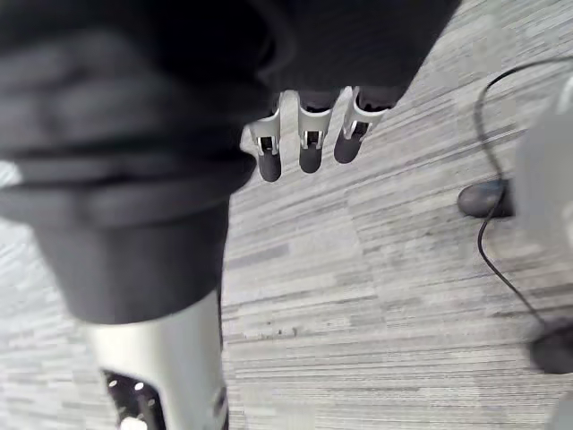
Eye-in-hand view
Estimate how far from the lens the spot at pixel (475, 347) is. Round it. -> I'd estimate 48 cm.
Could you work out the distance between the spot at pixel (501, 183) and the spot at pixel (343, 359)? Round it. -> Just about 46 cm.
camera to the spot at pixel (494, 408) longer than camera to the spot at pixel (200, 329)? (yes/no) -> Yes.
is the spot at pixel (470, 273) nearer to camera compared to the spot at pixel (380, 333)
(yes/no) -> Yes.
depth of the spot at pixel (501, 183)
Round it. -> It's about 44 cm away.
I'd like the distance from the camera to the spot at pixel (343, 359). Round it. -> Approximately 60 cm.
How far apart, point to point, are the spot at pixel (470, 273) and the spot at pixel (380, 333)? Round it. -> ~21 cm
So how far is the spot at pixel (494, 408) from the spot at pixel (475, 347)? Round it. -> About 11 cm.
